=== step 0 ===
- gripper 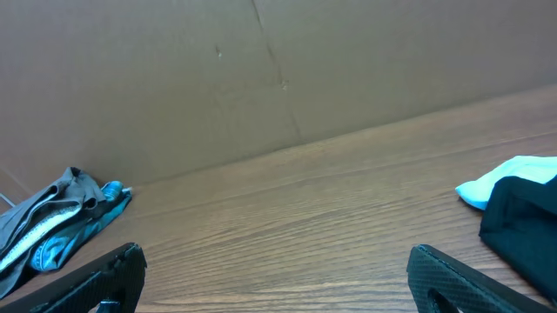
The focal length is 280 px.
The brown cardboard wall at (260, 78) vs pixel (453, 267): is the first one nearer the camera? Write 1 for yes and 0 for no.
0
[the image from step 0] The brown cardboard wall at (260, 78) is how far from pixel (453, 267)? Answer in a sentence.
The 3D distance between pixel (453, 267) and the brown cardboard wall at (260, 78) comes to 56 cm.
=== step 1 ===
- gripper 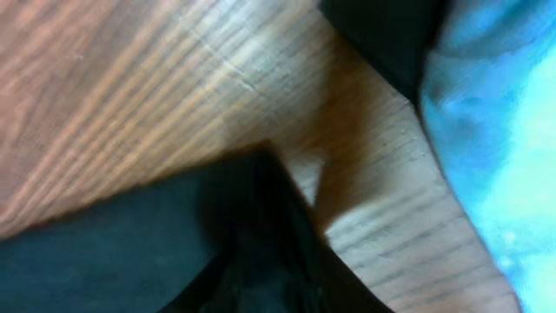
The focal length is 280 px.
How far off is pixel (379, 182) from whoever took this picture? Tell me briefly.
The image puts pixel (379, 182) at a depth of 9 cm.
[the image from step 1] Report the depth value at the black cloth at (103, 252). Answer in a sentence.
The image puts the black cloth at (103, 252) at a depth of 12 cm.
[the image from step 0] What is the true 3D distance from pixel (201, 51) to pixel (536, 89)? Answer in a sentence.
In the real scene, pixel (201, 51) and pixel (536, 89) are separated by 64 cm, point to point.
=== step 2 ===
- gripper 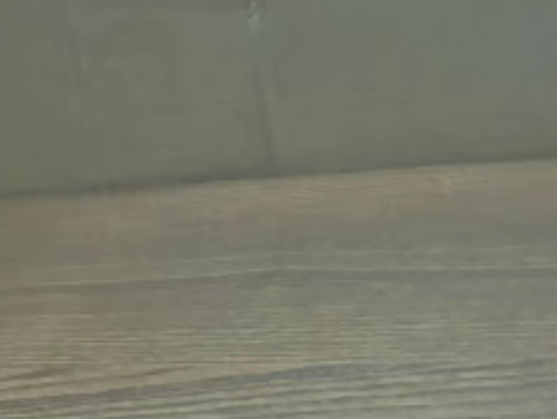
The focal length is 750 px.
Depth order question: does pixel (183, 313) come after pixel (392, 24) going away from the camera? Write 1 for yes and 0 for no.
0
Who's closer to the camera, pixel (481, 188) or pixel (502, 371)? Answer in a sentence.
Of the two, pixel (481, 188) and pixel (502, 371), the one nearest the camera is pixel (502, 371).
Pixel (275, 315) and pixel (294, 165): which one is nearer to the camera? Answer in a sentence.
Of the two, pixel (275, 315) and pixel (294, 165), the one nearest the camera is pixel (275, 315).
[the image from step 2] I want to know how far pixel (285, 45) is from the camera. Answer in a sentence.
The estimated depth of pixel (285, 45) from the camera is 60 cm.
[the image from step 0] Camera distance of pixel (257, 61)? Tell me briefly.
The depth of pixel (257, 61) is 57 cm.
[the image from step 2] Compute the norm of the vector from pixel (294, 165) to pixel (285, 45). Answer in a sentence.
The real-world distance between pixel (294, 165) and pixel (285, 45) is approximately 11 cm.
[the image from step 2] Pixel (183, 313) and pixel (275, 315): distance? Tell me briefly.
The estimated distance from pixel (275, 315) to pixel (183, 313) is 6 cm.
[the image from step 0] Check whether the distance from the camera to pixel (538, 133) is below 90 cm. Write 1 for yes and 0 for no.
1
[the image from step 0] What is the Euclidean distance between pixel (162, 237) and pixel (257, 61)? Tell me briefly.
The distance from pixel (162, 237) to pixel (257, 61) is 38 cm.
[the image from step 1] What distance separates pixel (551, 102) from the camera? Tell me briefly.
The range from the camera to pixel (551, 102) is 7 cm.
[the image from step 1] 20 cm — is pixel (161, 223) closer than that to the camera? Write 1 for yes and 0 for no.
1
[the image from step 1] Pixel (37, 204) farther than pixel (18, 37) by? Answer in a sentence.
Pixel (37, 204) is farther from the camera than pixel (18, 37) by 3 cm.
